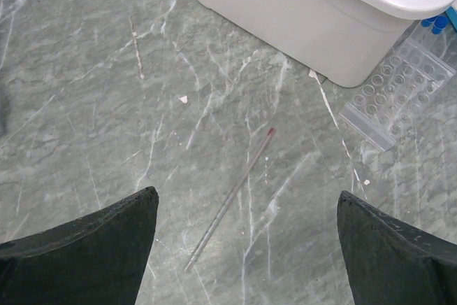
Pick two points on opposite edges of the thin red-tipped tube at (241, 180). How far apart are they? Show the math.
Real size ≈ 20.2 cm
Opposite edges: (184, 272), (274, 129)
Size in the image = √((274 − 184)² + (272 − 129)²) = 169 px
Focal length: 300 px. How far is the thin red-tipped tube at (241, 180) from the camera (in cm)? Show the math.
Distance from the camera = focal length × real size / size in the image = 300 × 20.2 / 169 = 35.9 cm
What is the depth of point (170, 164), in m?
0.379
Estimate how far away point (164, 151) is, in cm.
38.3
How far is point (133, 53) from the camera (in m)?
0.418
